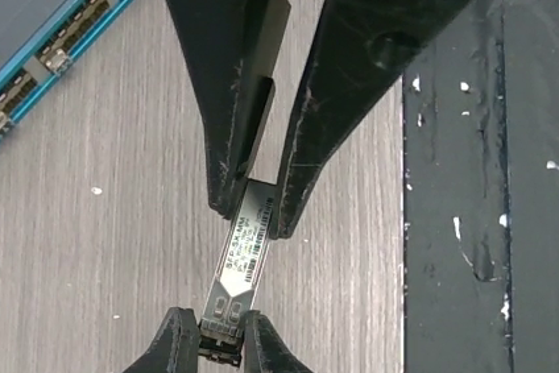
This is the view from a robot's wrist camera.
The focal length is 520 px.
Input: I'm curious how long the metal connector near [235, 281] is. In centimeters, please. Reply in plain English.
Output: Tip to tip, the metal connector near [235, 281] measures about 5.5 centimetres.
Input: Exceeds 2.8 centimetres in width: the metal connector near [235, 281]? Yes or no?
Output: No
